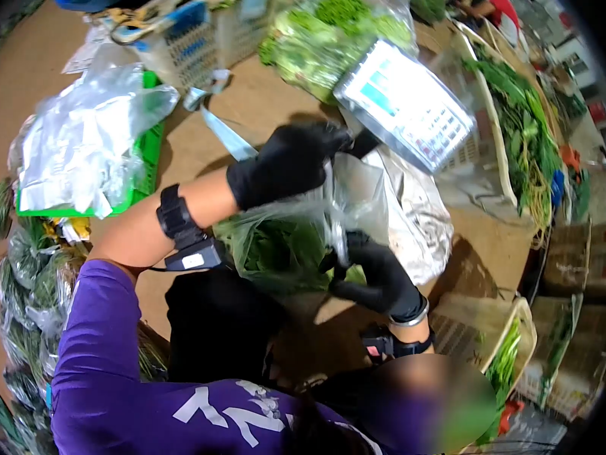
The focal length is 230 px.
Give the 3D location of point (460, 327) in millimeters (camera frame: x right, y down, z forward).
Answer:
(499, 306, 553)

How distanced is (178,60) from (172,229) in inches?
19.15

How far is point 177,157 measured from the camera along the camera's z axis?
23.15 inches

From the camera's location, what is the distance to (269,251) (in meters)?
0.40

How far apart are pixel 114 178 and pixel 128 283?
332 millimetres

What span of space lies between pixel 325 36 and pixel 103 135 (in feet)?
2.27

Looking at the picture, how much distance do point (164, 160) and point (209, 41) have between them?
1.215 ft

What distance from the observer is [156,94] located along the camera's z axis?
1.380 feet

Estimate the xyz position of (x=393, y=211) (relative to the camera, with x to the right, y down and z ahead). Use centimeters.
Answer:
(28.1, -5.0, 68.0)

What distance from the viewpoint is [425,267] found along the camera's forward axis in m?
0.70

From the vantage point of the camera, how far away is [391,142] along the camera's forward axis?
387mm

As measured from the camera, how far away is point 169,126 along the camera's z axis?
59.9 cm

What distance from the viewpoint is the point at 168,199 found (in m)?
0.21

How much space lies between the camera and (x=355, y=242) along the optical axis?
253 millimetres

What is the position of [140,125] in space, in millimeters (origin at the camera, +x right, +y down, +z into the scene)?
(-364, -235, 396)

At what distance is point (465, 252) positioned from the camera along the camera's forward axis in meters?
0.78

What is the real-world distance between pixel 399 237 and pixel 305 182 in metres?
0.55

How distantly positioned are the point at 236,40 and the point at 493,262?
1406 mm
